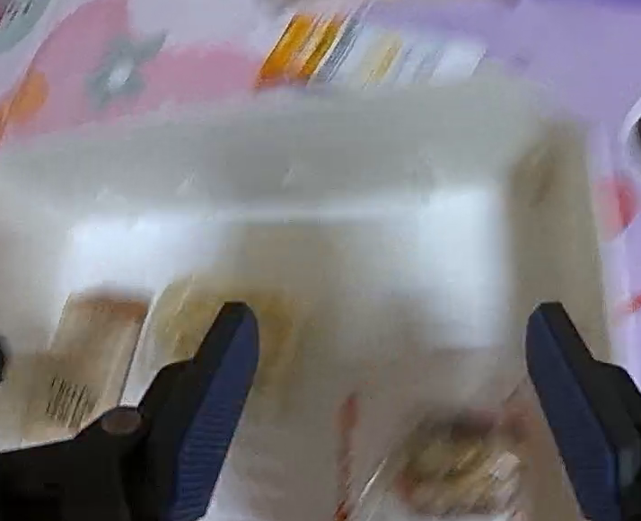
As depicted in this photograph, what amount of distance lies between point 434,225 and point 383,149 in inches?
1.85

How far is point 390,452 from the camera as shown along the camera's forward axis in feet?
0.766

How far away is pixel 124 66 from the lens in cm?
37.6

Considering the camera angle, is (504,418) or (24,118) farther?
(24,118)

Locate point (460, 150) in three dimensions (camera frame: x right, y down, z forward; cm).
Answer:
(6.2, -4.8, 23.2)

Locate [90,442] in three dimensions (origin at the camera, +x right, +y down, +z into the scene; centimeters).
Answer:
(-3.8, 3.0, 8.0)

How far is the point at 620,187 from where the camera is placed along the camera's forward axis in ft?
0.756

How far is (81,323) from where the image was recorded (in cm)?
29.9

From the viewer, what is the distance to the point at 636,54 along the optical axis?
0.801ft

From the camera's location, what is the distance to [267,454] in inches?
9.91

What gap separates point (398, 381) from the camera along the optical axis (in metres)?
0.242

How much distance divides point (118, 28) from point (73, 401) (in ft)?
0.943

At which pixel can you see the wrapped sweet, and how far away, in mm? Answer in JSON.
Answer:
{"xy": [453, 459], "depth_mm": 194}

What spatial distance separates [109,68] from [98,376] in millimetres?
235

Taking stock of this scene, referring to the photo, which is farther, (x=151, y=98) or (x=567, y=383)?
(x=151, y=98)

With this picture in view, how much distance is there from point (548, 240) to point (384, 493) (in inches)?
5.28

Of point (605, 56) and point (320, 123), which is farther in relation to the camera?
point (605, 56)

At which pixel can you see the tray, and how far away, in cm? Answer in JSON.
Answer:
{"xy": [256, 172], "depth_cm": 25.9}

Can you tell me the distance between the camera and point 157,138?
241mm
